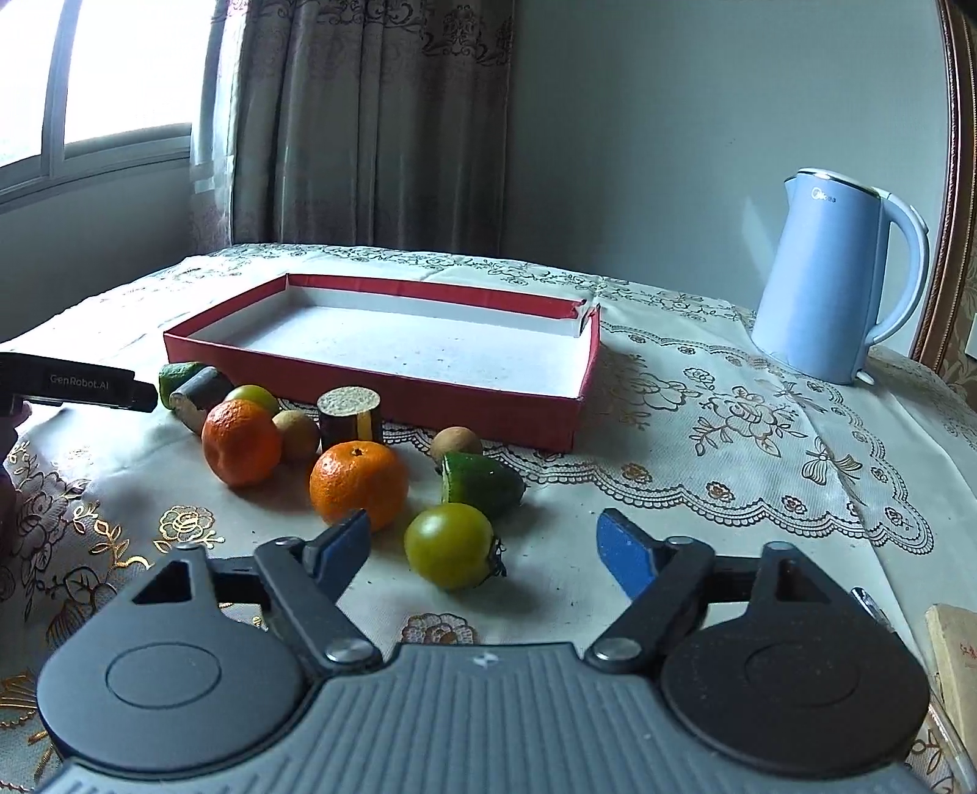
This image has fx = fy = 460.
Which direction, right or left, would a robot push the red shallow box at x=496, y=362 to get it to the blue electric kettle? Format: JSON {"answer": "right"}
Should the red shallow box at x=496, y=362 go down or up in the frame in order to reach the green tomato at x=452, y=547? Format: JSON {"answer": "down"}
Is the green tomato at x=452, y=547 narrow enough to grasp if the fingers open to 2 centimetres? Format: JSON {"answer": false}
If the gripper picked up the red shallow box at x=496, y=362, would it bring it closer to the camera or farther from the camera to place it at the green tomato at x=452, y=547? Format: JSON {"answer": "closer"}
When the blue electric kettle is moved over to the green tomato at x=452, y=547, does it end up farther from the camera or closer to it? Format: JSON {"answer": "closer"}
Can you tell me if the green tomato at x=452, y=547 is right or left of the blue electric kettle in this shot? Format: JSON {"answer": "left"}
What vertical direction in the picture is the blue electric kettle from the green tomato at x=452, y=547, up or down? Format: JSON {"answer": "up"}
